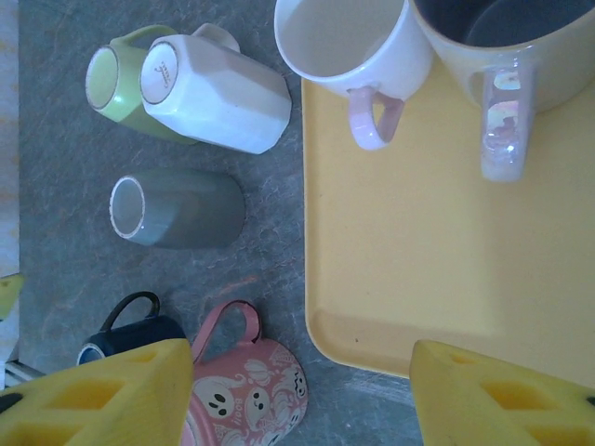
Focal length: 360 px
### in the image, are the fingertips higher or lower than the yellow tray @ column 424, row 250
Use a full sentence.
In the image, the fingertips appear lower than the yellow tray @ column 424, row 250.

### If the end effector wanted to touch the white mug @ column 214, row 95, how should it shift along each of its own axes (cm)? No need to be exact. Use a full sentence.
Relative to the jaws and in their own frame, the white mug @ column 214, row 95 is 6 centimetres to the left, 4 centimetres up and 21 centimetres forward.

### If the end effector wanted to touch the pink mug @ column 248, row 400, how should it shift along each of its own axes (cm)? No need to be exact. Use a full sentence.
Relative to the jaws and in their own frame, the pink mug @ column 248, row 400 is 4 centimetres to the left, 16 centimetres down and 11 centimetres forward.

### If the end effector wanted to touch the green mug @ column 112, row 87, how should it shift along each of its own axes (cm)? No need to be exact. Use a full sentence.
Relative to the jaws and in their own frame, the green mug @ column 112, row 87 is 16 centimetres to the left, 4 centimetres up and 26 centimetres forward.

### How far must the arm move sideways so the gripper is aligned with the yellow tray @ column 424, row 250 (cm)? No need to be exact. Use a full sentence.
Lining my fingers up with the yellow tray takes a sideways move of 9 centimetres to the right.

